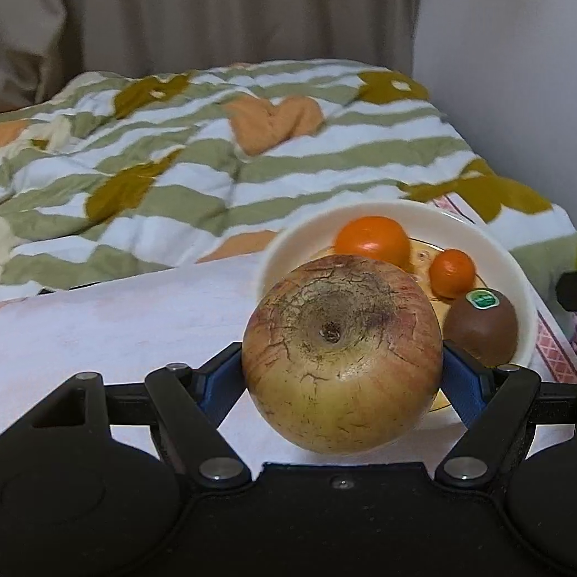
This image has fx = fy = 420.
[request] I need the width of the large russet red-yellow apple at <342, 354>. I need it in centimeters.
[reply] 6.3 cm
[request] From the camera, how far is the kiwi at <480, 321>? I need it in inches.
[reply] 9.9 in
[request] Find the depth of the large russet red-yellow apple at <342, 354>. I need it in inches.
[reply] 4.6 in
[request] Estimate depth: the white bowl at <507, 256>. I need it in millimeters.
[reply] 307 mm
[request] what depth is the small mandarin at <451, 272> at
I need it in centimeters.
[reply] 29.6 cm
